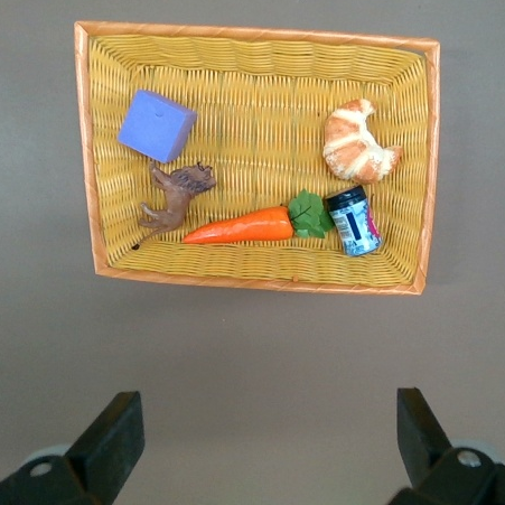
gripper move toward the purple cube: Left: 6 inches, then up: 6 inches, then forward: 13 inches.
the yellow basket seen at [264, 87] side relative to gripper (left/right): Left.
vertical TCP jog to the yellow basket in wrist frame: Up: 8 inches.
